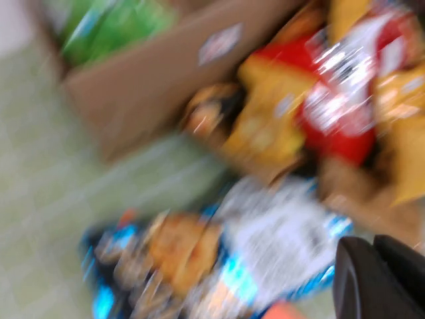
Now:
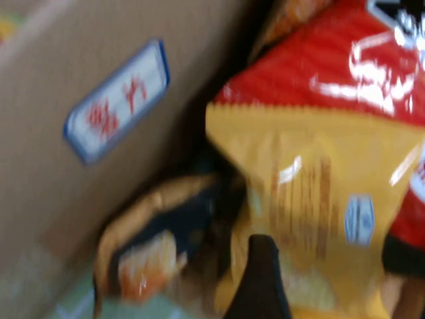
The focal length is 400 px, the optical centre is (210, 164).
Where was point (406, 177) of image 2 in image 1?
[298, 100]
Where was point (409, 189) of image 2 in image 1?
[303, 111]
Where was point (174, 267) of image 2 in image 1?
[214, 116]
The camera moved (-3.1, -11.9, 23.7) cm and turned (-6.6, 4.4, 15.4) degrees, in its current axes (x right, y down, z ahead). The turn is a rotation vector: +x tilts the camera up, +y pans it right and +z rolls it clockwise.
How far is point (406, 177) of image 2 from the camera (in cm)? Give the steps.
Same point in image 1: (298, 100)
Lens distortion: small
Corrected for the turn = (298, 100) rotated by (6.6, -4.4, -15.4) degrees = (242, 36)
Disparity in x = 242 - 406 = -164 px
Pixels from centre = 242 - 210 = 32 px
Depth = (focal length * move right - pixels from centre * move ahead) / disparity = (400 * (-3.1) - 32 * 23.7) / (-164) = (-1240 - 758.4) / (-164) = -1998.4 / (-164) = 12.2 cm
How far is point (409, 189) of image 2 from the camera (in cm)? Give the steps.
Same point in image 1: (303, 111)
Lens distortion: small
Corrected for the turn = (303, 111) rotated by (6.6, -4.4, -15.4) degrees = (250, 46)
Disparity in x = 250 - 409 = -159 px
Pixels from centre = 250 - 210 = 40 px
Depth = (focal length * move right - pixels from centre * move ahead) / disparity = (400 * (-3.1) - 40 * 23.7) / (-159) = (-1240 - 948) / (-159) = -2188 / (-159) = 13.8 cm
